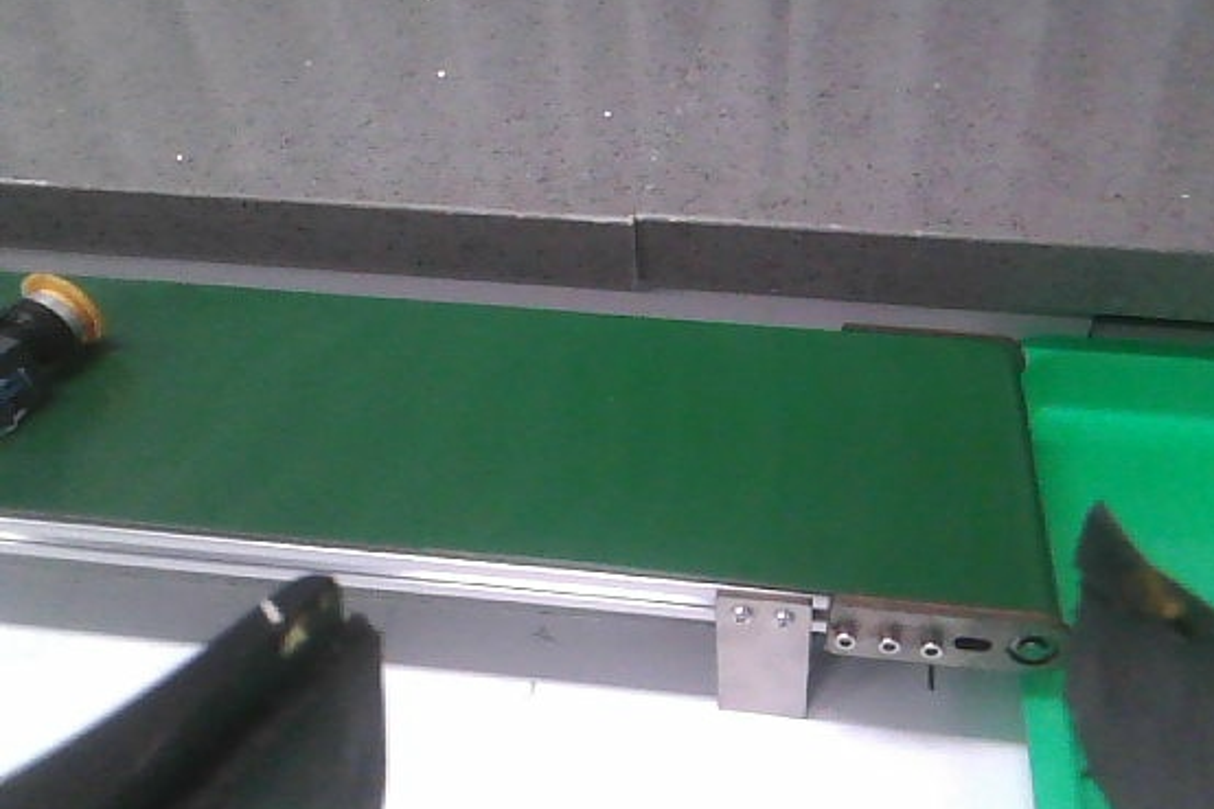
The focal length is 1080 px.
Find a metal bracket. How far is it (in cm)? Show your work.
Pixel: (761, 625)
Edges: (717, 650), (809, 656)
Size in the image = √((809 - 717)² + (656 - 650)²) = 92 px
True size ≈ 3.3 cm
Distance = focal length × true size / size in the image = 1080 × 3.3 / 92 = 38.7 cm
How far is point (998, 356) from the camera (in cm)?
46.8
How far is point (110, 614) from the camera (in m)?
0.457
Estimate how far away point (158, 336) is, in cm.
48.9
